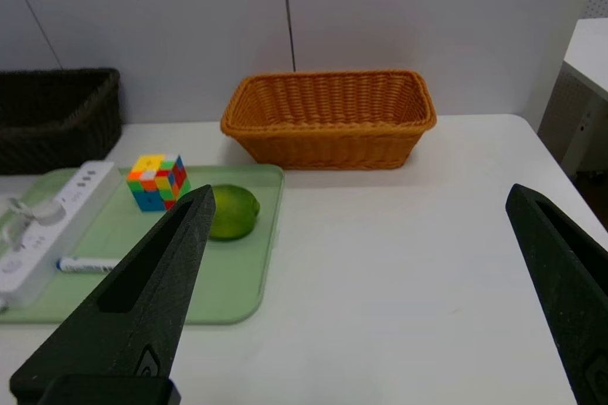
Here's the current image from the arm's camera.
### Can I get the width of the white power strip?
[A] 0.055 metres [B] 0.103 metres
[A] 0.055 metres

### wondering how long the white power strip is
[A] 0.080 metres [B] 0.133 metres [C] 0.221 metres
[C] 0.221 metres

### Distance, the pale green tray at x=228, y=291 to the puzzle cube at x=155, y=179?
[A] 0.178 metres [B] 0.297 metres [C] 0.107 metres [D] 0.064 metres
[A] 0.178 metres

### Tell me the distance between the camera and the white power strip.
[A] 0.179 metres [B] 0.392 metres
[B] 0.392 metres

### Can you tell how far the marker is from the camera?
[A] 0.429 metres [B] 0.852 metres
[A] 0.429 metres

